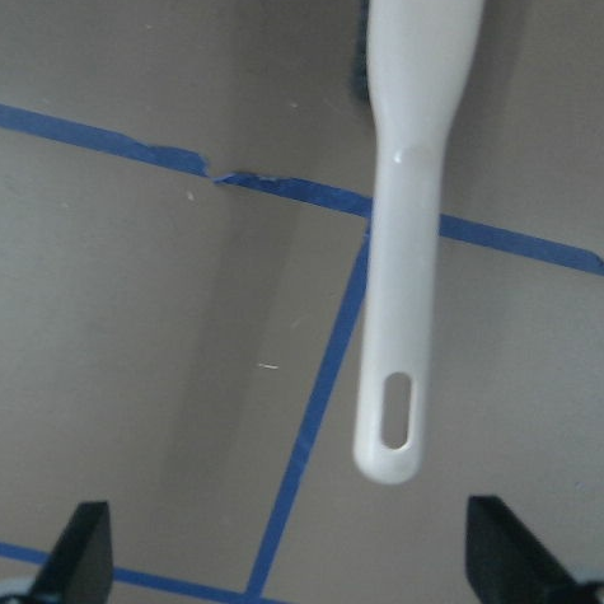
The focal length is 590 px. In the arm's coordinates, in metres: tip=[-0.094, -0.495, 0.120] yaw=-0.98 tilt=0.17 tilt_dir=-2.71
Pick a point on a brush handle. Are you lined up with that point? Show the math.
Brush handle: pixel (421, 41)
Where the gripper would land: (273, 349)
Offset right in the picture ≈ 0.048 m
Offset up in the picture ≈ 0.130 m
Picture right, in the arm's axes = (cos(yaw), sin(yaw)) = (cos(-0.98), sin(-0.98)) = (0.557, -0.830)
Picture up, in the arm's axes = (-sin(yaw), cos(yaw)) = (0.830, 0.557)
Move = offset right × picture right + offset up × picture up = 0.048 × (0.557, -0.830) + 0.130 × (0.830, 0.557) = (0.135, 0.033) m
New position = tip + move = (-0.094, -0.495) + (0.135, 0.033) = (0.041, -0.462) m
Distance to move = √(0.135² + 0.033²) = 0.139 m
Lined up (within 0.02 m)? 0.139 ≥ 0.02, so no
